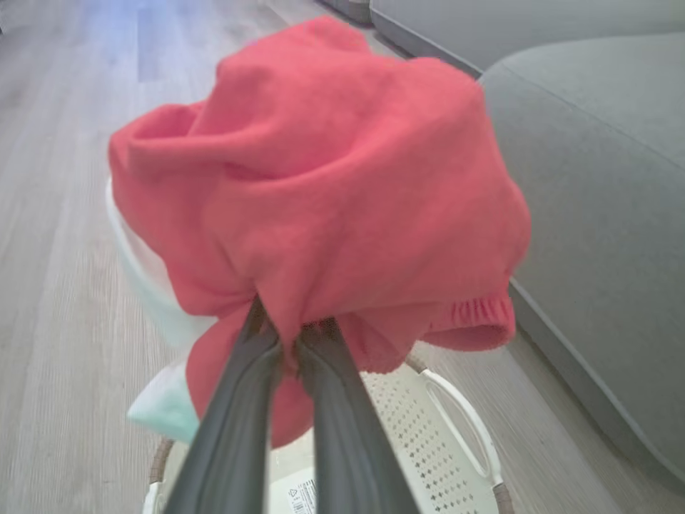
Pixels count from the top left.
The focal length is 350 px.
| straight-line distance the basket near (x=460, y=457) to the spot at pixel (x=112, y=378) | 48.3 centimeters |
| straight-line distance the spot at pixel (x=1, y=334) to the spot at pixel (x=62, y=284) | 12.2 centimeters |
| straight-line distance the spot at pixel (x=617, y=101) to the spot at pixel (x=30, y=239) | 99.5 centimeters |
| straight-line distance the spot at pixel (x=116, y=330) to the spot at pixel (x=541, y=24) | 112.1 centimeters |
